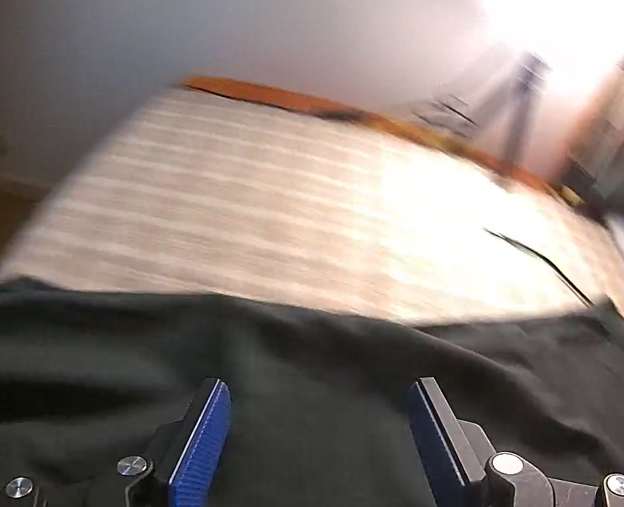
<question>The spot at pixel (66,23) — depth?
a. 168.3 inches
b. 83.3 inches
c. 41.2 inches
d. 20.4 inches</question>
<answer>d. 20.4 inches</answer>
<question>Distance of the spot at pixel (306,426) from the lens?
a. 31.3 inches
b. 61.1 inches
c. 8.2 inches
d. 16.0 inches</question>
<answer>c. 8.2 inches</answer>
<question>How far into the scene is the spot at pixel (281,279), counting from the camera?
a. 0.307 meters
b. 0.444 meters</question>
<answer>a. 0.307 meters</answer>
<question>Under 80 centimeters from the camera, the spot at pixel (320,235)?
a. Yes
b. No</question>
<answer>a. Yes</answer>
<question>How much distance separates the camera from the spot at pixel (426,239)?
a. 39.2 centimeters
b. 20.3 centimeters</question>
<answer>a. 39.2 centimeters</answer>
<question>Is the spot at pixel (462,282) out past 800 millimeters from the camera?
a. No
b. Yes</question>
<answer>a. No</answer>
